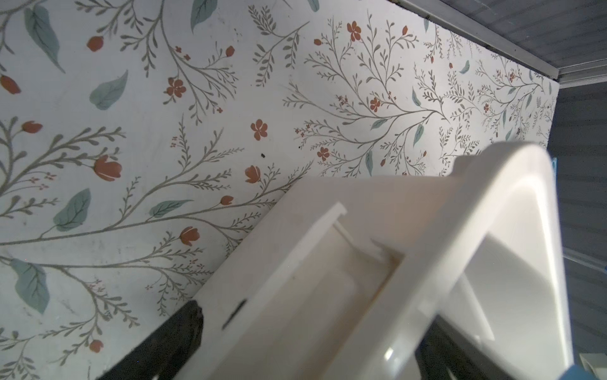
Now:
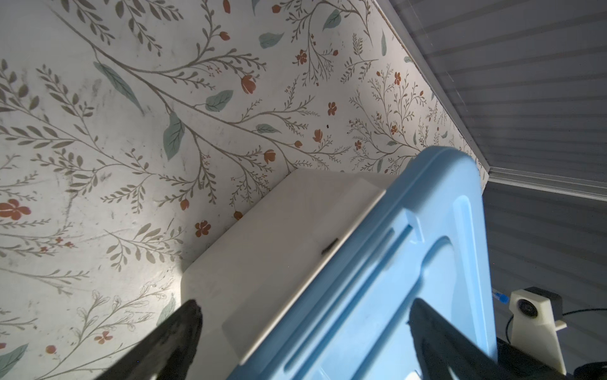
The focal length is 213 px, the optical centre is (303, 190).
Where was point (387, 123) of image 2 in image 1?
[361, 102]
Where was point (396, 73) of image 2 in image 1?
[350, 24]
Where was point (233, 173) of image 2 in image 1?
[145, 281]
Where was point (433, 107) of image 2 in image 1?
[432, 40]
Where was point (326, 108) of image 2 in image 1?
[250, 133]
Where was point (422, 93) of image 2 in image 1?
[406, 30]
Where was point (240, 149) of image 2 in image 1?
[140, 250]
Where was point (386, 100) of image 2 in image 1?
[346, 71]
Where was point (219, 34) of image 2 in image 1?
[22, 129]
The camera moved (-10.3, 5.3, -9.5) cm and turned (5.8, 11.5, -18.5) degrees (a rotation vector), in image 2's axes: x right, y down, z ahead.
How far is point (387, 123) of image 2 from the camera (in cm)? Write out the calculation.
Match in image 1: (361, 102)
Lens distortion: small, but non-square pixels can throw off triangulation
Depth by eye ≈ 36.0 cm
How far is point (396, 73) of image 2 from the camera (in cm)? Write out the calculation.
Match in image 1: (350, 24)
Lens distortion: small, but non-square pixels can throw off triangulation
Depth by eye ≈ 34.5 cm
